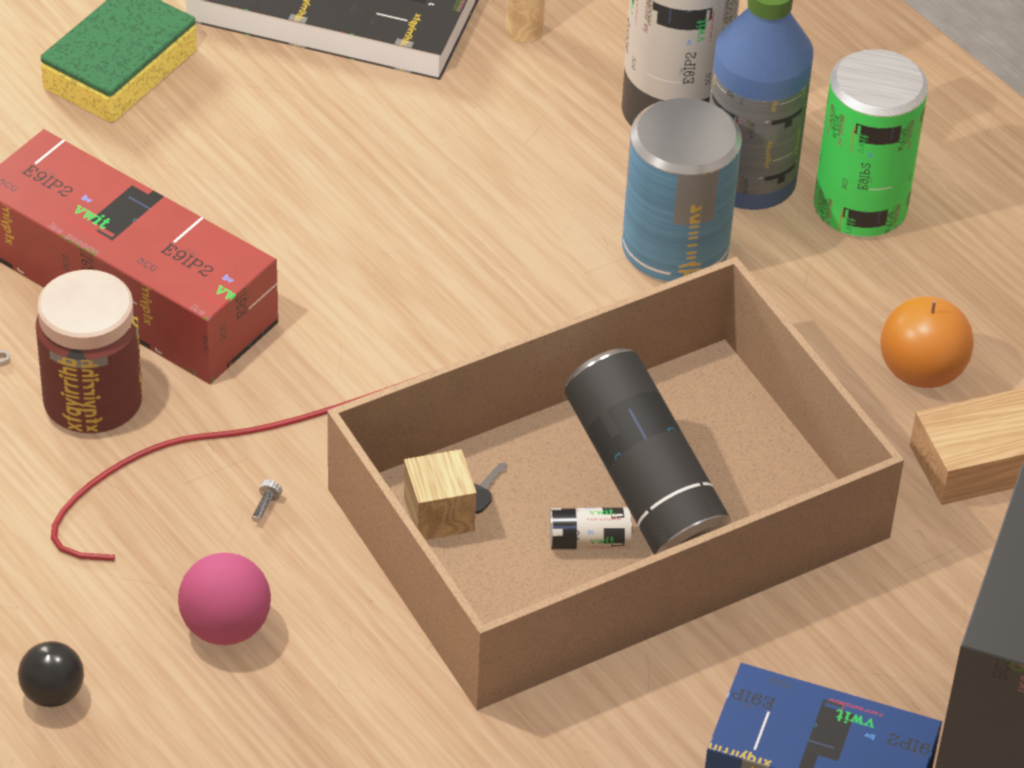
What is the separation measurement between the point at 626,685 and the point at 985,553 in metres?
0.257

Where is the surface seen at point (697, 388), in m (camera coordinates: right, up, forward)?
(0.123, -0.003, 2.249)

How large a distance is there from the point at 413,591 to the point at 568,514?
0.373 feet

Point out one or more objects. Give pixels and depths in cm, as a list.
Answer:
- block [440,494]: 212.5 cm

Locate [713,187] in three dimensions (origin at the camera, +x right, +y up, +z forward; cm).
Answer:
(13.3, 13.0, 225.4)

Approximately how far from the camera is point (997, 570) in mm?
1790

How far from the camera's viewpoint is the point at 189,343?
87.58 inches

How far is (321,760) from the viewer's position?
80.18 inches

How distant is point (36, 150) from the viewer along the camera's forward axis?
7.536ft

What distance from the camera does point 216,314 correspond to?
2.202 metres

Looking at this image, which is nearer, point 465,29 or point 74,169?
point 74,169

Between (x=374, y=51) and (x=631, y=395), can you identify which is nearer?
(x=631, y=395)

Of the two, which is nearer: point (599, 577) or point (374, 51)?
point (599, 577)

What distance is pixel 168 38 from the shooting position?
2.424 meters

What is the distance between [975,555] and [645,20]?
0.451 metres

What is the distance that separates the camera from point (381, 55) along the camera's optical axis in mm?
2453

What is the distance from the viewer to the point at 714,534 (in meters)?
2.069

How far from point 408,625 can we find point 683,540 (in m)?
0.178
